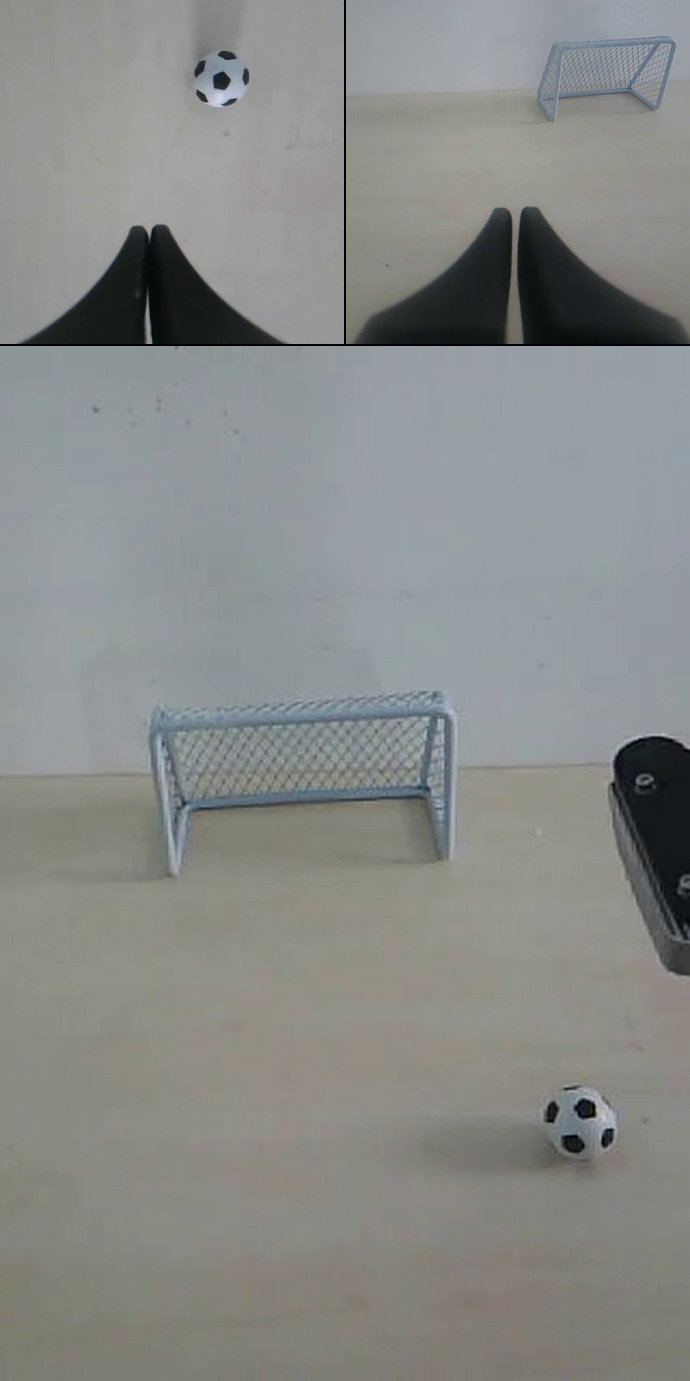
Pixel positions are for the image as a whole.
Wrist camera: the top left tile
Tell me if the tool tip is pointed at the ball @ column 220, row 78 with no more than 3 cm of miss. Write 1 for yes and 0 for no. 0
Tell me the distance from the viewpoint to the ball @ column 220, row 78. approx. 20.5 cm
